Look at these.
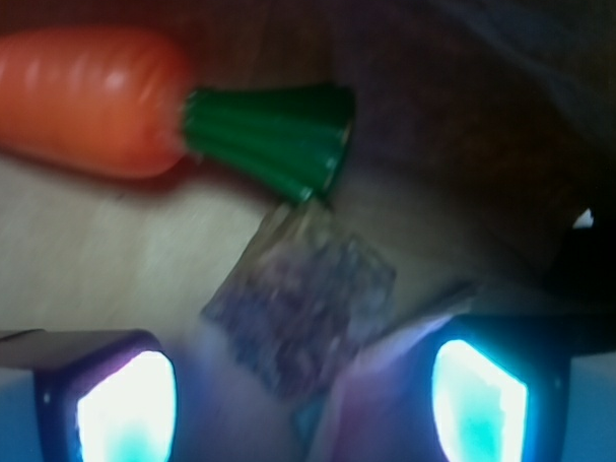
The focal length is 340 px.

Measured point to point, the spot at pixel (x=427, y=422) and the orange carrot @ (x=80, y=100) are 9.8 centimeters apart.
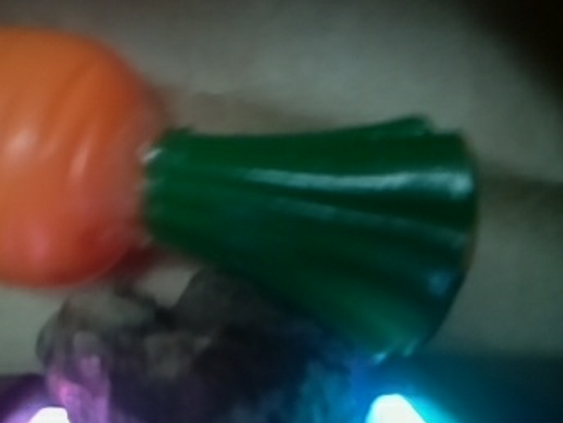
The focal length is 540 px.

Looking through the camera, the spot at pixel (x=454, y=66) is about 6.4 centimeters away.
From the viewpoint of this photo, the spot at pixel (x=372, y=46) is 6.3 centimeters away.
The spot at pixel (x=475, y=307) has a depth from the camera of 6.7 centimeters.
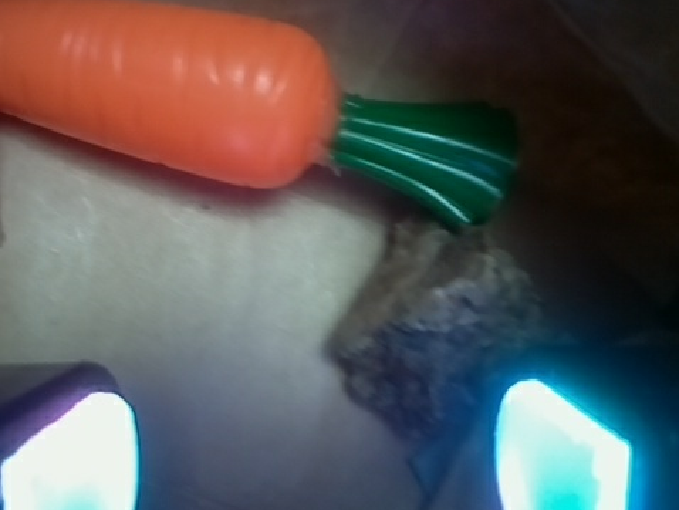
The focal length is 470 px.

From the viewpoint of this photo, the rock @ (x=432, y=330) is 7.5 centimeters away.
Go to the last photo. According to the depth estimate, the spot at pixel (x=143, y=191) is 8.8 centimeters from the camera.
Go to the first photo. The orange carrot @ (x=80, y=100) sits 5.7 centimeters from the camera.
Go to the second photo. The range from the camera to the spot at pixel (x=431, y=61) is 6.4 centimeters.
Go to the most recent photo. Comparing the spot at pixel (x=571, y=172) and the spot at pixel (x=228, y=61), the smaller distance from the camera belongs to the spot at pixel (x=228, y=61).
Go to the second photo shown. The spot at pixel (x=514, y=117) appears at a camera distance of 6.6 centimeters.
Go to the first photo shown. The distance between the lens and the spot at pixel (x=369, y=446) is 7.2 centimeters.
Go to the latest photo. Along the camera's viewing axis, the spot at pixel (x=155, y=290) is 8.6 centimeters out.
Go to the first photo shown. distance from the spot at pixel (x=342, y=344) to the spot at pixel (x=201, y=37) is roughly 7.2 centimeters
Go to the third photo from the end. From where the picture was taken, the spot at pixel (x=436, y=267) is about 8.2 centimeters away.
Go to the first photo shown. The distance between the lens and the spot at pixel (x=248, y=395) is 7.1 centimeters.
